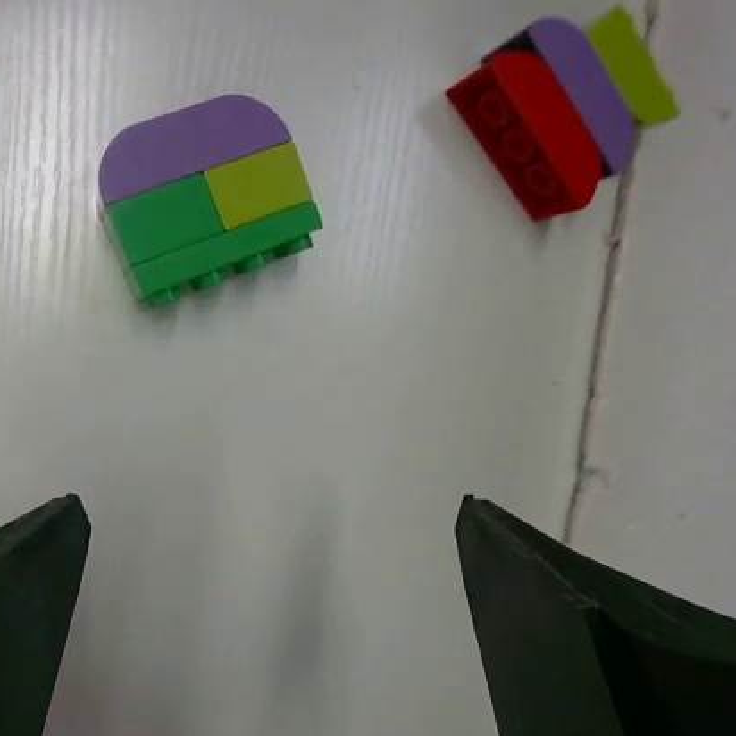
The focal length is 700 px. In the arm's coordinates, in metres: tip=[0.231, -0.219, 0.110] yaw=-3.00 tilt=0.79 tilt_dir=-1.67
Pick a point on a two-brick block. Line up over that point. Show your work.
Two-brick block: pixel (206, 192)
Where the gripper would land: (211, 448)
Error right in the picture ≈ -0.003 m
Error up in the picture ≈ 0.084 m
Picture right, in the arm's axes = (cos(yaw), sin(yaw)) = (cos(-3.00), sin(-3.00)) = (-0.990, -0.141)
Picture up, in the arm's axes = (-sin(yaw), cos(yaw)) = (0.141, -0.990)
Move = error right * picture right + error up * picture up = -0.003 * (-0.990, -0.141) + 0.084 * (0.141, -0.990) = (0.015, -0.083) m
Target = tip + move = (0.231, -0.219) + (0.015, -0.083) = (0.246, -0.302) m
Distance to move = sqrt(0.015^2 + (-0.083)^2) = 0.084 m
Already lined up (within 0.02 m)? 0.084 >= 0.02, so no
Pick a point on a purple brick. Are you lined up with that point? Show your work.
Purple brick: pixel (161, 150)
Where the gripper would land: (211, 448)
Error right in the picture ≈ -0.017 m
Error up in the picture ≈ 0.095 m
Picture right, in the arm's axes = (cos(yaw), sin(yaw)) = (cos(-3.00), sin(-3.00)) = (-0.990, -0.141)
Picture up, in the arm's axes = (-sin(yaw), cos(yaw)) = (0.141, -0.990)
Move = error right * picture right + error up * picture up = -0.017 * (-0.990, -0.141) + 0.095 * (0.141, -0.990) = (0.030, -0.092) m
Target = tip + move = (0.231, -0.219) + (0.030, -0.092) = (0.261, -0.311) m
Distance to move = sqrt(0.030^2 + (-0.092)^2) = 0.097 m
Lined up (within 0.02 m)? 0.097 >= 0.02, so no
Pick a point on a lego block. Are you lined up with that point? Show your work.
Lego block: pixel (256, 186)
Where the gripper would land: (211, 448)
Error right in the picture ≈ 0.012 m
Error up in the picture ≈ 0.087 m
Picture right, in the arm's axes = (cos(yaw), sin(yaw)) = (cos(-3.00), sin(-3.00)) = (-0.990, -0.141)
Picture up, in the arm's axes = (-sin(yaw), cos(yaw)) = (0.141, -0.990)
Move = error right * picture right + error up * picture up = 0.012 * (-0.990, -0.141) + 0.087 * (0.141, -0.990) = (0.000, -0.088) m
Target = tip + move = (0.231, -0.219) + (0.000, -0.088) = (0.231, -0.307) m
Distance to move = sqrt(0.000^2 + (-0.088)^2) = 0.088 m
Lined up (within 0.02 m)? 0.088 >= 0.02, so no
